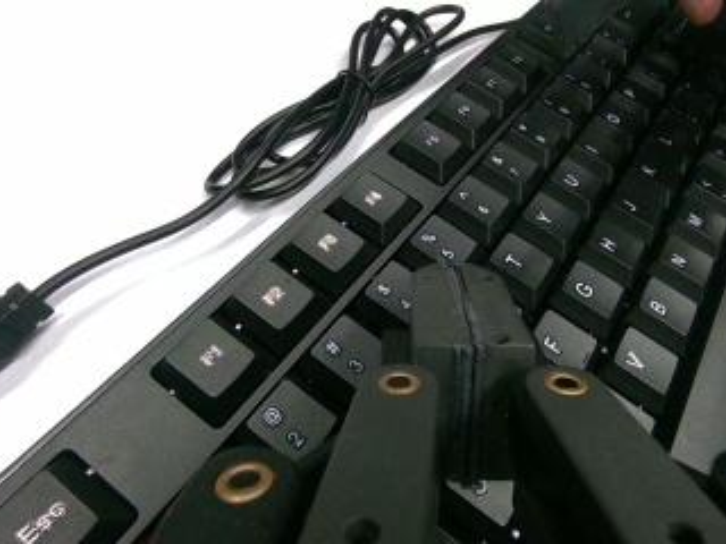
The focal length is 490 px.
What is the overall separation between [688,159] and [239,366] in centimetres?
15.5

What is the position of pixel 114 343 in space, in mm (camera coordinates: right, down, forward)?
(-62, 18, 129)

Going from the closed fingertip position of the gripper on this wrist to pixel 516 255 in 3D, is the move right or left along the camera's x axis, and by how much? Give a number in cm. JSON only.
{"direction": "right", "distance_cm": 2.0}

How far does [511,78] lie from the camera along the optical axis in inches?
6.65

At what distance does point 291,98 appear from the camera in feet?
0.601

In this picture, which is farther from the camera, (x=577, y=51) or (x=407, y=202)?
(x=577, y=51)

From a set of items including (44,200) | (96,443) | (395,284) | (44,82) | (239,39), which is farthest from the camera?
(239,39)

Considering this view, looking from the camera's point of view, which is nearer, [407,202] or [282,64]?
[407,202]

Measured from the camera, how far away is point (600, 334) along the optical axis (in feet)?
0.388

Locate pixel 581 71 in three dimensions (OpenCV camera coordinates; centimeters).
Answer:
(8.0, -7.3, 17.2)

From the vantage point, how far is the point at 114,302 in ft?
0.442

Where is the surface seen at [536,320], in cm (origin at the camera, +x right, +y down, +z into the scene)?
(4.4, 1.2, 12.2)

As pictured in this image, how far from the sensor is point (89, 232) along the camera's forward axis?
0.146 metres

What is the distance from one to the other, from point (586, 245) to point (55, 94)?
178 millimetres

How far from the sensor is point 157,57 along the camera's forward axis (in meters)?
0.189

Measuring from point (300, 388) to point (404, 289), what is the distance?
1.33 inches

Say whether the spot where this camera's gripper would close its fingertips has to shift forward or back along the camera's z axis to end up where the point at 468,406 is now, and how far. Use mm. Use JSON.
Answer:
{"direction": "back", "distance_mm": 38}

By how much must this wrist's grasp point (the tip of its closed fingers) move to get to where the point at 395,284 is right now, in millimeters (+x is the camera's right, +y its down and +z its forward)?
(-12, -4, 6)

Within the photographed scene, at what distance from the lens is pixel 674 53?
187mm

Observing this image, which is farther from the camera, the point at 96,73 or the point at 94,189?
the point at 96,73

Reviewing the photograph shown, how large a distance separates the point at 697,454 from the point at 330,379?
0.273ft

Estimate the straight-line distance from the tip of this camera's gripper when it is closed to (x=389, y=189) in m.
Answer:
0.039

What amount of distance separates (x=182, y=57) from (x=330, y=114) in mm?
64

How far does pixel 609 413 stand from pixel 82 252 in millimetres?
138

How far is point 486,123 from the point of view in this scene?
0.503ft

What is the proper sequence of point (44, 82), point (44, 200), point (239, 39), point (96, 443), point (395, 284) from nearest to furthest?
point (96, 443) → point (395, 284) → point (44, 200) → point (44, 82) → point (239, 39)

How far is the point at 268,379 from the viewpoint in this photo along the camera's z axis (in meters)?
0.107
